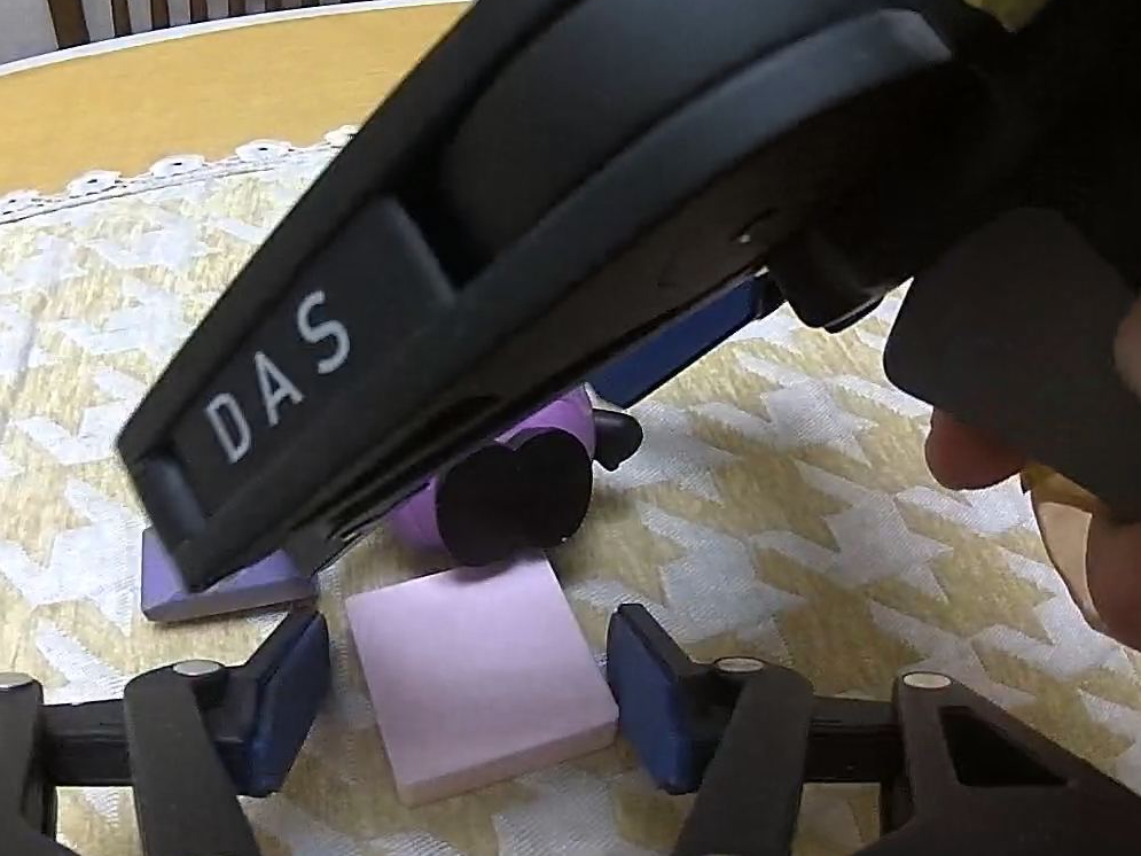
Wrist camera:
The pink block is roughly forty millimetres across.
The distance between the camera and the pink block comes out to one hundred forty-six millimetres.
